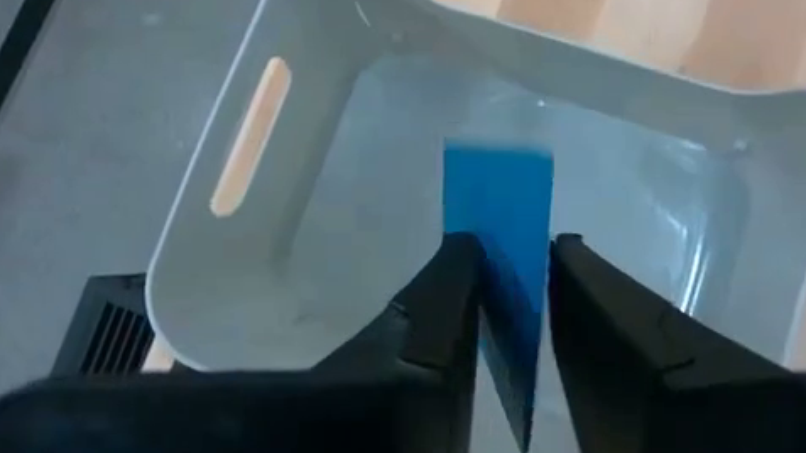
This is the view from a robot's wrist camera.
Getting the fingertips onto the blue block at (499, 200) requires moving 4 mm left, 15 mm up and 6 mm back.
